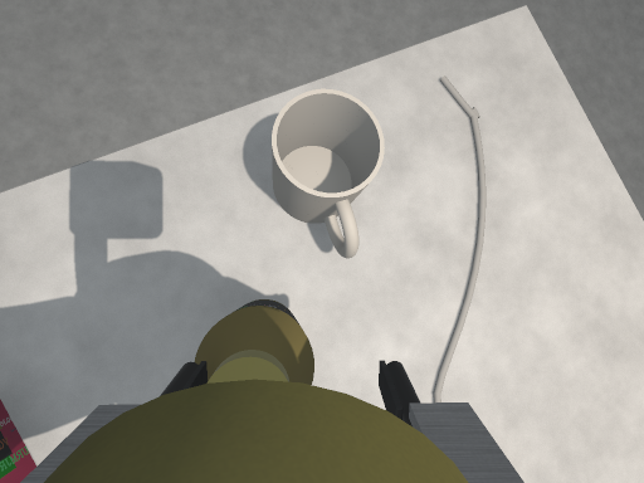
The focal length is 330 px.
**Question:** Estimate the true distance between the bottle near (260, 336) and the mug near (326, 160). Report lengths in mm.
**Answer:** ~188 mm

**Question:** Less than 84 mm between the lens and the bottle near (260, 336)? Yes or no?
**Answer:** no

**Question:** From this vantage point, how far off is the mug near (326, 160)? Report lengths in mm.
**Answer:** About 289 mm.

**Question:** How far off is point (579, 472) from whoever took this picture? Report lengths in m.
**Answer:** 0.287 m or so.

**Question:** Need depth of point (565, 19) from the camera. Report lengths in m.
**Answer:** I'd say 1.474 m.

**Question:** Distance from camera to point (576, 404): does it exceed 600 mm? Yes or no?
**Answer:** no

